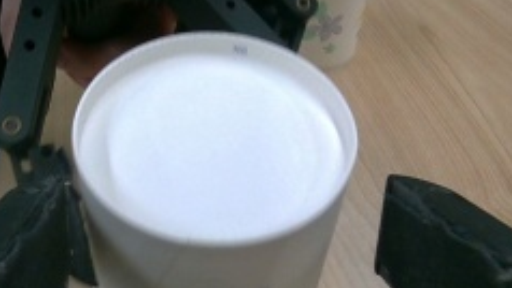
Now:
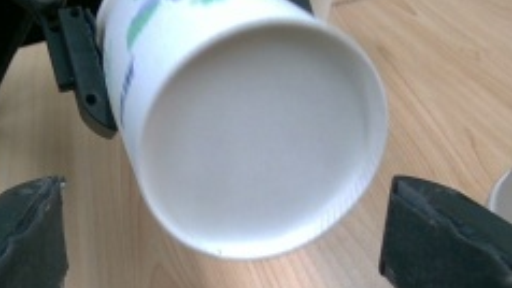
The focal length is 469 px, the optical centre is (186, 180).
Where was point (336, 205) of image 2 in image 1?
moved
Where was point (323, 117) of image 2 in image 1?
moved
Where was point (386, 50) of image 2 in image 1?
[429, 29]
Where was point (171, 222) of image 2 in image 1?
moved
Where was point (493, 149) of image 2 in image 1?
out of view
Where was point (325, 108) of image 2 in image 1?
moved
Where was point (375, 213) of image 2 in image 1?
hidden
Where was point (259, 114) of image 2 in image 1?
moved
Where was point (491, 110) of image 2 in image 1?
out of view
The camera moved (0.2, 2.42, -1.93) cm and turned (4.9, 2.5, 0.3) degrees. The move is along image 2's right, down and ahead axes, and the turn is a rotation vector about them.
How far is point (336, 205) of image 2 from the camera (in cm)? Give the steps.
In image 1: it moved, so can't triangulate
Estimated depth ~ 11.4 cm
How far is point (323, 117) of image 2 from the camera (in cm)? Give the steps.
In image 1: it moved, so can't triangulate
Estimated depth ~ 10.9 cm
